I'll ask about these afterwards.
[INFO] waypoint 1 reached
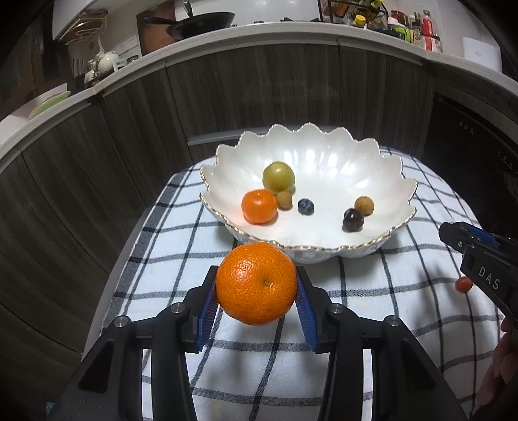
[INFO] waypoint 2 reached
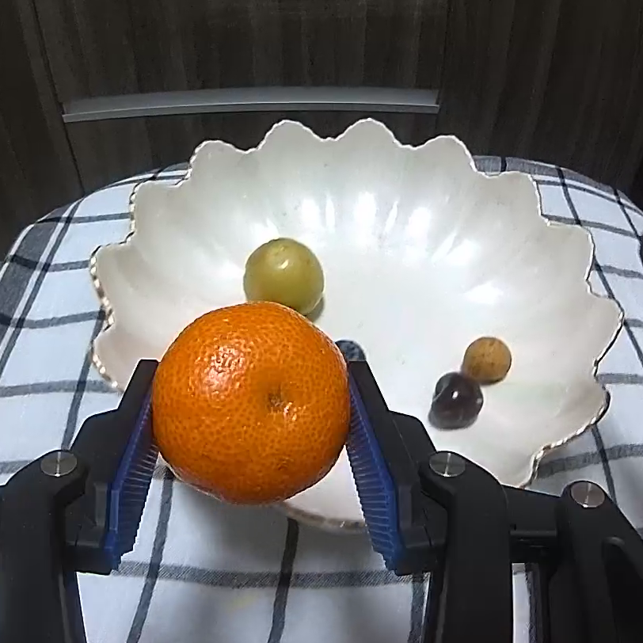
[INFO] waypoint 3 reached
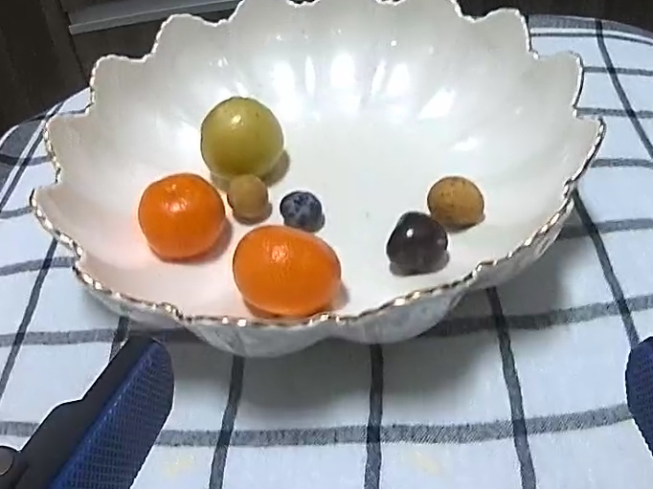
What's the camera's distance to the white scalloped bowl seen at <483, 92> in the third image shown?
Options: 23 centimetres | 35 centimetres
35 centimetres

